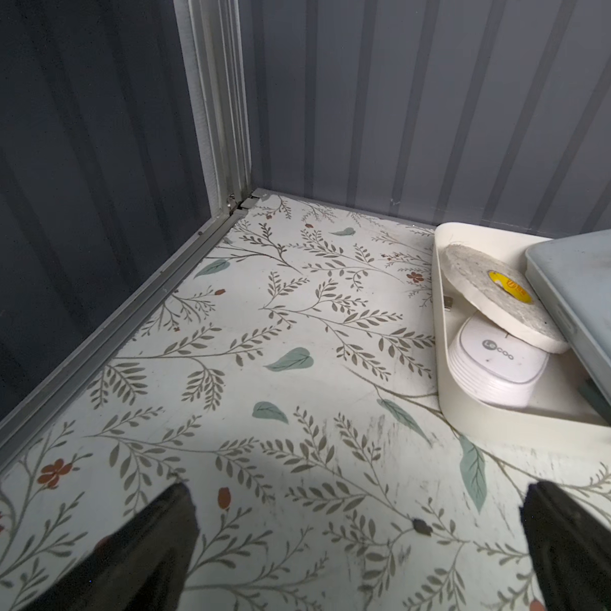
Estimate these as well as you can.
- viewer distance to the white tray at x=442, y=316: 22.5cm
- required lateral move for the white tray at x=442, y=316: right
